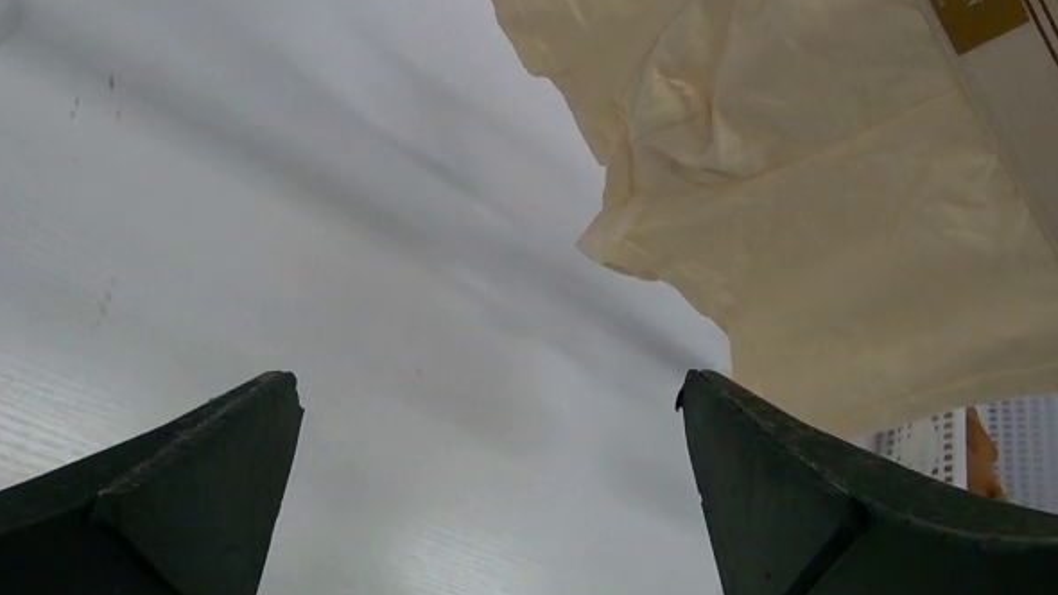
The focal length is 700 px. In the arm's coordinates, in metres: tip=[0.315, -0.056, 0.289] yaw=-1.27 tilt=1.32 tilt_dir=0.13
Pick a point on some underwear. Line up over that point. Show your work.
Underwear: pixel (784, 190)
Where the gripper would land: (214, 502)
Error right in the picture ≈ 0.179 m
Error up in the picture ≈ 0.125 m
Picture right, in the arm's axes = (cos(yaw), sin(yaw)) = (cos(-1.27), sin(-1.27)) = (0.296, -0.955)
Picture up, in the arm's axes = (-sin(yaw), cos(yaw)) = (0.955, 0.296)
Move = error right * picture right + error up * picture up = 0.179 * (0.296, -0.955) + 0.125 * (0.955, 0.296) = (0.172, -0.134) m
New position = tip + move = (0.315, -0.056) + (0.172, -0.134) = (0.487, -0.190) m
Distance to move = sqrt(0.172^2 + (-0.134)^2) = 0.218 m
Already lined up (within 0.02 m)? 0.218 >= 0.02, so no
